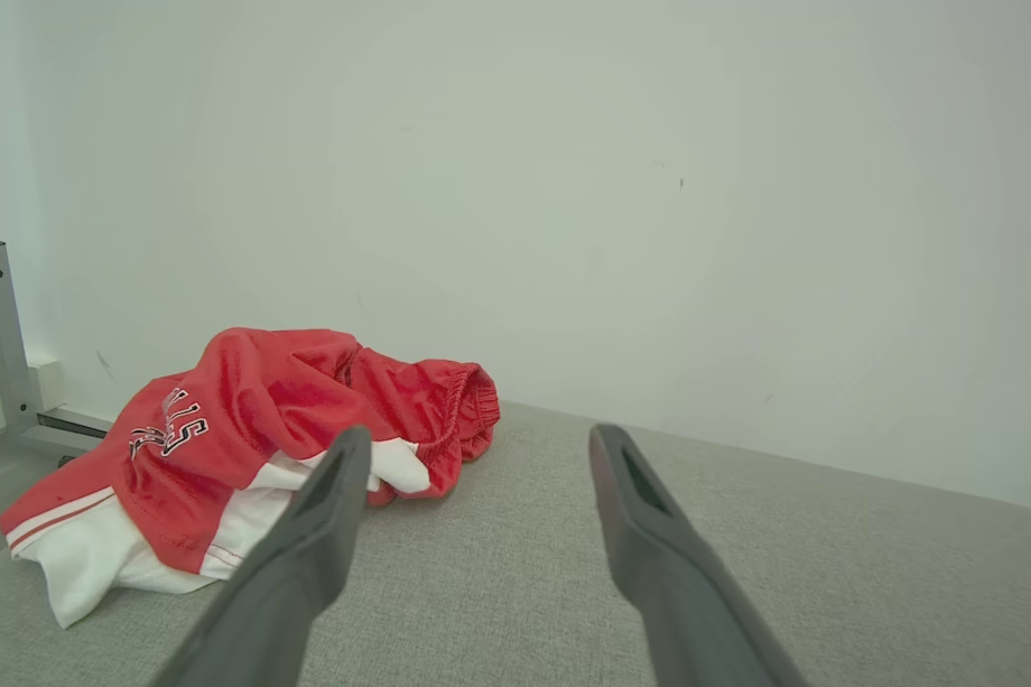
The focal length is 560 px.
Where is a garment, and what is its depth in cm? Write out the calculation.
Position in the image: (248, 437)
Edge pixels: (6, 538), (467, 363)
Apparent size = √((467 - 6)² + (538 - 363)²) = 493 px
True size ≈ 27.9 cm
Depth = focal length · true size / apparent size = 560 · 27.9 / 493 = 31.7 cm
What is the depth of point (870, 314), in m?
0.644
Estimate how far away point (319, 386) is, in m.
0.321
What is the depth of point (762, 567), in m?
0.319
